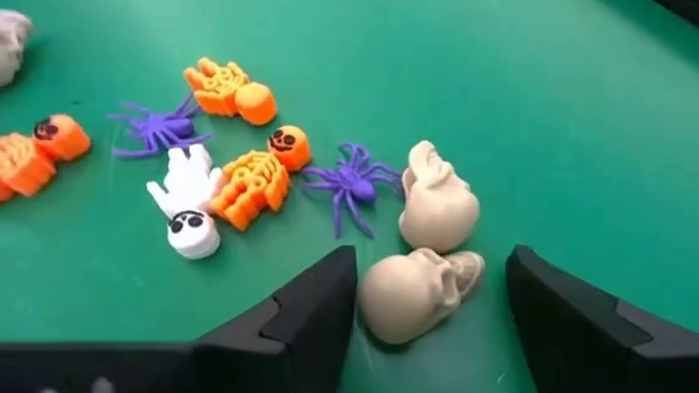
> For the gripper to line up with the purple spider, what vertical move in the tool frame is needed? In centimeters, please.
Jog 1.8 cm up.
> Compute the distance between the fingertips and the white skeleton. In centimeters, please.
Roughly 6.9 cm.
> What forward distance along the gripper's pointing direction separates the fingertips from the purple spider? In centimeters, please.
Something like 1.5 cm.
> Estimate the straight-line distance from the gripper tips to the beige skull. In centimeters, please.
2.0 cm from the fingertips.
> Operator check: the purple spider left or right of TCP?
I'm going with left.
